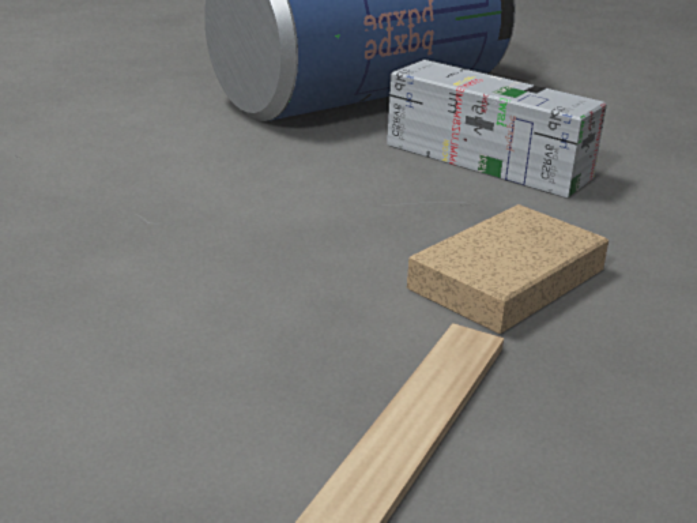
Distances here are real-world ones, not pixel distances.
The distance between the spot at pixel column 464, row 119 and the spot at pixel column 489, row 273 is 4.0 in.
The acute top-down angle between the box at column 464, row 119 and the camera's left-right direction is 36 degrees.
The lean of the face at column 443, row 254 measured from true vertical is 90 degrees.
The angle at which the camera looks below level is 28 degrees.
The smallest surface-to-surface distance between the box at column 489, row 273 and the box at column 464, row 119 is 1.5 in.
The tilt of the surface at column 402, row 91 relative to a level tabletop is 90 degrees.
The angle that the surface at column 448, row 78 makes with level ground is 1 degree.
